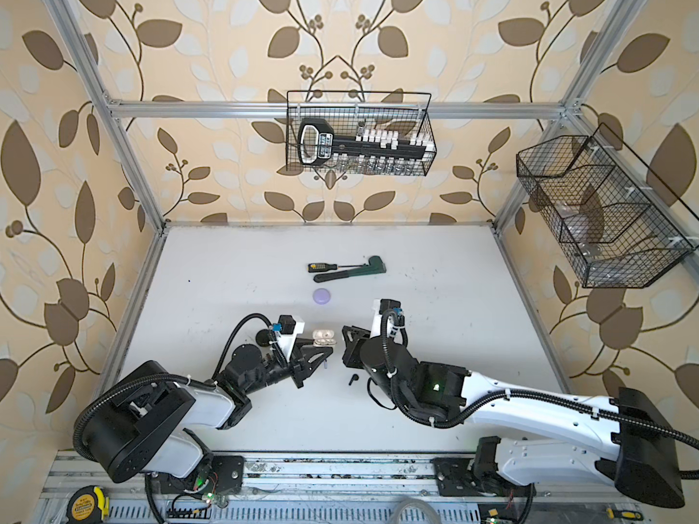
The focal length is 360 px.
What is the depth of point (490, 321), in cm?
99.4
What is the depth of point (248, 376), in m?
0.662
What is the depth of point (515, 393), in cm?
48.4
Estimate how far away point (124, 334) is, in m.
1.024
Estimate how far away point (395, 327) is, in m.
0.649
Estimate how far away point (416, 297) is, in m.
1.049
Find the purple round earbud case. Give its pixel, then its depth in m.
(321, 295), 1.040 m
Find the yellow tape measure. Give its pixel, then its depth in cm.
(88, 506), 69.4 cm
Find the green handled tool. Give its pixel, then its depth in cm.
(328, 272), 109.1 cm
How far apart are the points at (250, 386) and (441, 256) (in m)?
0.736
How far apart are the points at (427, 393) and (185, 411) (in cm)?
35.4
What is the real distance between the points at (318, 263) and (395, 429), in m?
0.495
